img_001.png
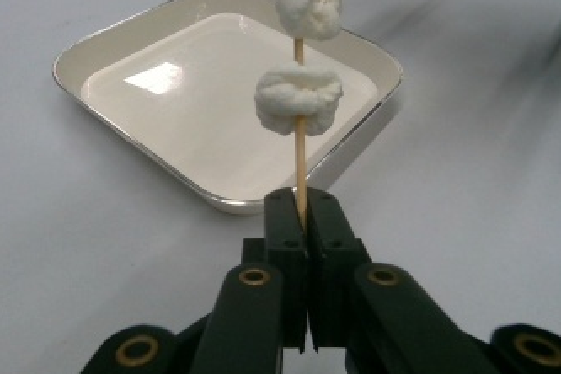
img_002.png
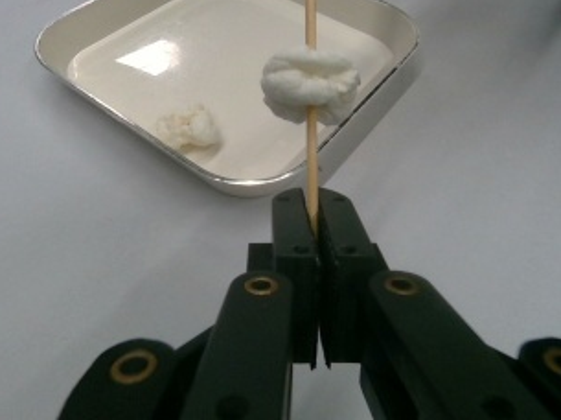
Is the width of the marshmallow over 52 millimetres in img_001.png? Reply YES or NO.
NO

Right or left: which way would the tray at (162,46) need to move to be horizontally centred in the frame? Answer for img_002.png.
Right

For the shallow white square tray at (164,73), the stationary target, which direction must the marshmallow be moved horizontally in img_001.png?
Left

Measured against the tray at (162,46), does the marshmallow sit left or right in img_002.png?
Right

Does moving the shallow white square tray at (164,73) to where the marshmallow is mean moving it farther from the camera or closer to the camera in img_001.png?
Closer

